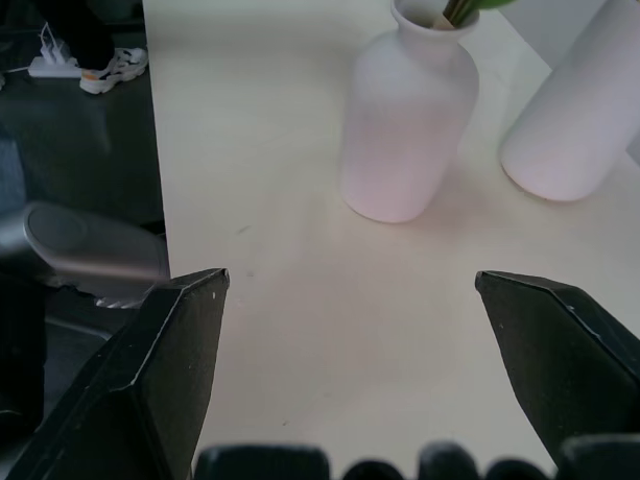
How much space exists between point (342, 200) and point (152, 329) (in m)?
0.261

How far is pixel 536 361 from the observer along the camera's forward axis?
0.078 m

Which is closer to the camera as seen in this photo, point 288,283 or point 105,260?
point 288,283

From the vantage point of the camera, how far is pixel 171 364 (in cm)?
6.6

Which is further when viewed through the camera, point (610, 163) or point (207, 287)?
point (610, 163)

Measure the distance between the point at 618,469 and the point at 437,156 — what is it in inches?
8.98

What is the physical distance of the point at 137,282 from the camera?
48.9cm

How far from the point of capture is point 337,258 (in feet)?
0.957

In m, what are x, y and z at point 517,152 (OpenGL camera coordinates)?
(0.155, 0.068, -0.323)

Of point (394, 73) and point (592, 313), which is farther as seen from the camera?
point (394, 73)

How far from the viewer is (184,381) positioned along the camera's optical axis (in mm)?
71

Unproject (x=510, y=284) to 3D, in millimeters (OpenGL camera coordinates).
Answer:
(40, -9, -87)

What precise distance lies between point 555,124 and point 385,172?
13.1 centimetres

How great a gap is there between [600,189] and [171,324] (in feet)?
1.303

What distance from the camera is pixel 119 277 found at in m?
0.464

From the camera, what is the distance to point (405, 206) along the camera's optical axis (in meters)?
0.295

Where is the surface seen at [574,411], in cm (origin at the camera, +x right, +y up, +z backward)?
(4.3, -2.9, -6.9)

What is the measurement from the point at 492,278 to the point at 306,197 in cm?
23.3

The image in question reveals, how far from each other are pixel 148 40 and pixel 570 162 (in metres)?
0.409

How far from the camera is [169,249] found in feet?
0.934

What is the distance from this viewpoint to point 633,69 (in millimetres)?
248

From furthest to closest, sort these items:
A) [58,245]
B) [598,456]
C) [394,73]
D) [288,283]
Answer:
[58,245]
[288,283]
[394,73]
[598,456]

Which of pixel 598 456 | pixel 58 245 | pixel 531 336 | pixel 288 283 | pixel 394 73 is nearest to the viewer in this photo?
pixel 598 456
